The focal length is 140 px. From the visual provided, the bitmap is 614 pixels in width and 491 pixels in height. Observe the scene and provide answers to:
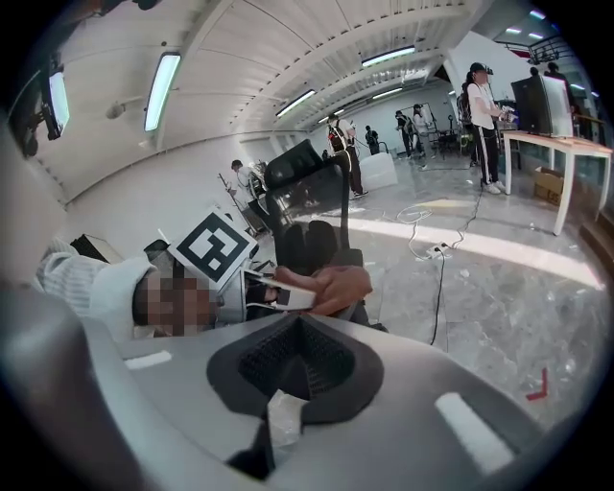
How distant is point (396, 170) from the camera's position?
330.2 centimetres

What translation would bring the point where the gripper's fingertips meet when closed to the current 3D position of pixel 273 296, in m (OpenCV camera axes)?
(-0.030, 0.013, 0.059)

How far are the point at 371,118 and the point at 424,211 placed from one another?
4.911 m

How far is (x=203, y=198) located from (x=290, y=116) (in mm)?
3836

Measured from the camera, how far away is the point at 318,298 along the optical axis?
0.212 metres

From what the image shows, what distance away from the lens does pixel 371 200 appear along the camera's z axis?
2373 mm

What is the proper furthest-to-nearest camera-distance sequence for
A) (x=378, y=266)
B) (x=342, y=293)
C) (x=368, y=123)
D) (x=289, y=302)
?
(x=368, y=123) > (x=378, y=266) > (x=342, y=293) > (x=289, y=302)

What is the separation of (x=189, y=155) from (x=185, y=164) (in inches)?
9.43

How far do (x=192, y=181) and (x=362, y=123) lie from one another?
5.725 metres

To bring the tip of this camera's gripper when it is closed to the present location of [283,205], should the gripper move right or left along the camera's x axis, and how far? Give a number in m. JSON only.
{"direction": "left", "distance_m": 0.108}

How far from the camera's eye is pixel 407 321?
69.3cm

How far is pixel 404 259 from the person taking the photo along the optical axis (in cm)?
108.5

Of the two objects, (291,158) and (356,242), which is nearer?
(291,158)

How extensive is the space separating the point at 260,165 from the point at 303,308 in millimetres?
4527

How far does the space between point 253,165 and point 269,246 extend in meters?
2.626

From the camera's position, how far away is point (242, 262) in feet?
0.448

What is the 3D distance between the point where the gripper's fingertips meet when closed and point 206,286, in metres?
0.082

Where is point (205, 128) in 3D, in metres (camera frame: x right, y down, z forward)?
(-2.262, -2.584, 2.437)

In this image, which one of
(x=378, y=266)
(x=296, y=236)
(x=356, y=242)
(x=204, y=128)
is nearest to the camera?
(x=296, y=236)

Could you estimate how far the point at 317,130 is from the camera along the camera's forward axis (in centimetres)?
478.0

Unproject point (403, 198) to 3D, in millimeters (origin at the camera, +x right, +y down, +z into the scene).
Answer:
(1530, -674, 1945)

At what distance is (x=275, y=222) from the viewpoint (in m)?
0.814

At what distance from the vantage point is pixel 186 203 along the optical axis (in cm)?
239.8

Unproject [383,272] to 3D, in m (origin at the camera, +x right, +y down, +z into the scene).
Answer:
(0.645, 0.257, 1.092)

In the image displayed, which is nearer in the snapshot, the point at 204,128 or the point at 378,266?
the point at 378,266

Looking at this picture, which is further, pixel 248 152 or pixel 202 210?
pixel 248 152

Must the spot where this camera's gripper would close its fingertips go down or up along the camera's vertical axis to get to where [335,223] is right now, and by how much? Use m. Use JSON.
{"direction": "up", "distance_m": 0.131}
